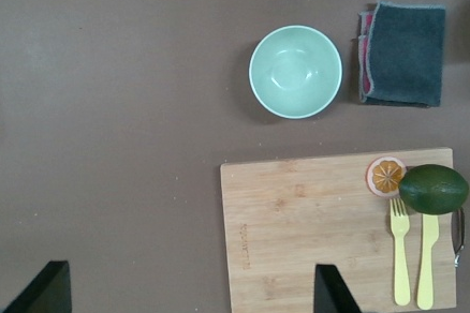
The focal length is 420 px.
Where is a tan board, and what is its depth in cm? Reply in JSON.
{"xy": [298, 212], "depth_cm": 58.9}
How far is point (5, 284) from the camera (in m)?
0.621
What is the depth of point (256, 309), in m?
0.603
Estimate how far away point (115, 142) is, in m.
0.600
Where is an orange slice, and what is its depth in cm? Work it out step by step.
Location: (386, 172)
Edge pixels: (377, 194), (391, 157)
Apparent size = sqrt((391 - 377)**2 + (194 - 157)**2) = 40 px
True size ~ 5.6 cm
Depth = focal length * true size / apparent size = 420 * 5.6 / 40 = 58.8 cm
